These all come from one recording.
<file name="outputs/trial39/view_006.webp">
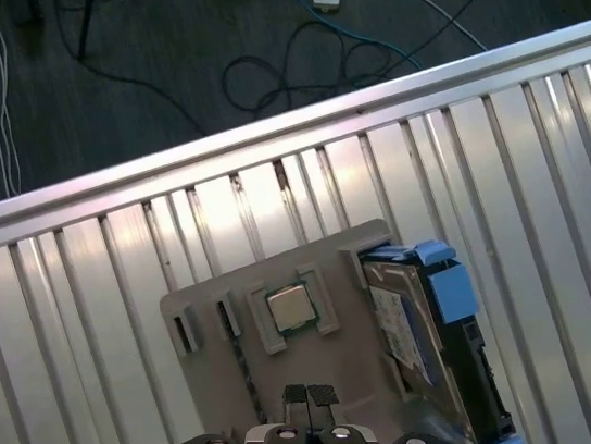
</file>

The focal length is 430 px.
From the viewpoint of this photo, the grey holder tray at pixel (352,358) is 14 inches away.
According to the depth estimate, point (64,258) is 14 inches from the camera.
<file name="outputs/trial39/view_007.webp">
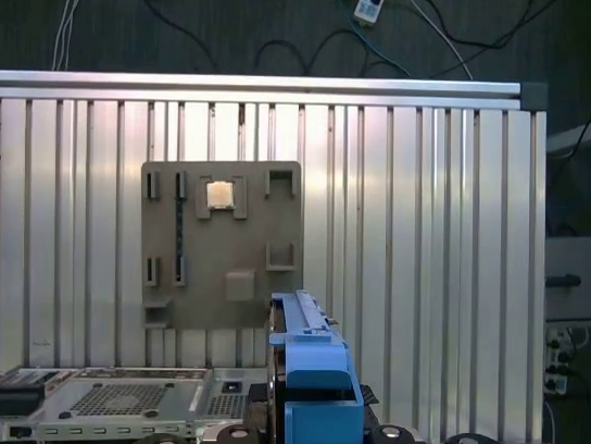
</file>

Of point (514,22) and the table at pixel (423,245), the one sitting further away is point (514,22).
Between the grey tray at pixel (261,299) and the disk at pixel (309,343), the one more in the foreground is the disk.
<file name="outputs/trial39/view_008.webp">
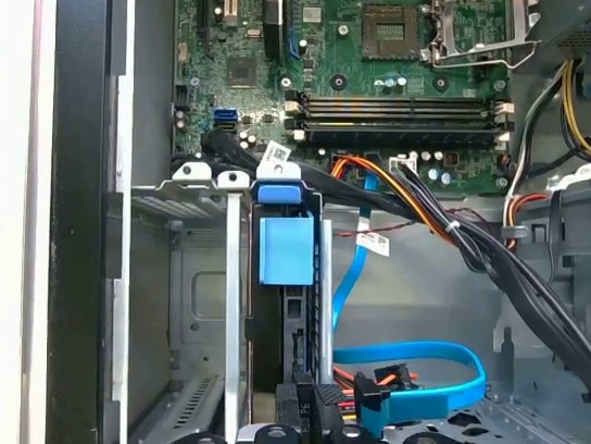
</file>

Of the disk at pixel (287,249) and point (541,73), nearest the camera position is the disk at pixel (287,249).
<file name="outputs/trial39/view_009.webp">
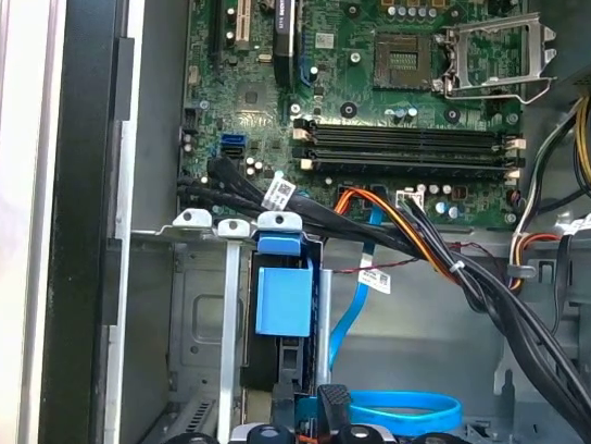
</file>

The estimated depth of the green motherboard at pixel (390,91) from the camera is 13 inches.
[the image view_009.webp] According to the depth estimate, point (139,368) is 9 inches from the camera.
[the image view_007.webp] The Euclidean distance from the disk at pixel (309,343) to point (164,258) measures 18 inches.
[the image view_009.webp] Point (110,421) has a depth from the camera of 6 inches.
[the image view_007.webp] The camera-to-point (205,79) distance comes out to 22 inches.
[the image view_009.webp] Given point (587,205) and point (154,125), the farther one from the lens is point (587,205).
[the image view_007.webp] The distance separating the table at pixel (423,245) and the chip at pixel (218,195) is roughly 11 inches.
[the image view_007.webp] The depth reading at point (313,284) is 23 inches.
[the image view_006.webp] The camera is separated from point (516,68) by 16 inches.
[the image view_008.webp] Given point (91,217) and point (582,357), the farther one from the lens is point (582,357).
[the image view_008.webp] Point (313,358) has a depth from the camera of 7 inches.
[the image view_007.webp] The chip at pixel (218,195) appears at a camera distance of 22 inches.
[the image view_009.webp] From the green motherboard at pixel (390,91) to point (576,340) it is 9 inches.
